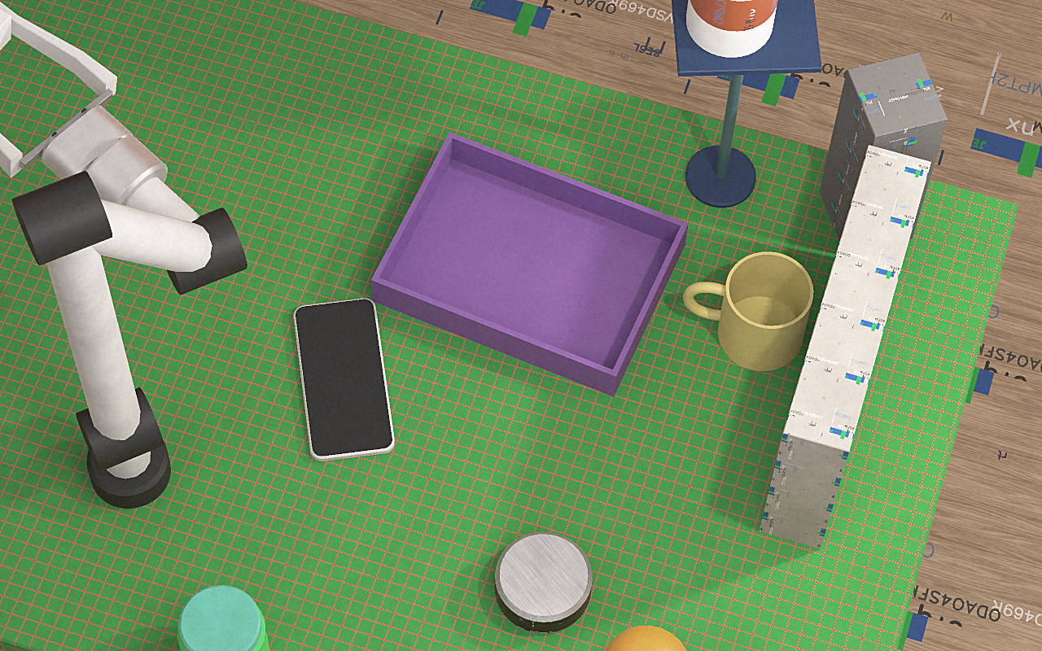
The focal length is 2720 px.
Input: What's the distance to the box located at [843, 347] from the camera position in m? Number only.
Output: 2.29
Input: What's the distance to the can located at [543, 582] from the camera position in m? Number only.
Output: 2.36
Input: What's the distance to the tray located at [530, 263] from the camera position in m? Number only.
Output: 2.55
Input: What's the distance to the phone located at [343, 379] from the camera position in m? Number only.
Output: 2.48
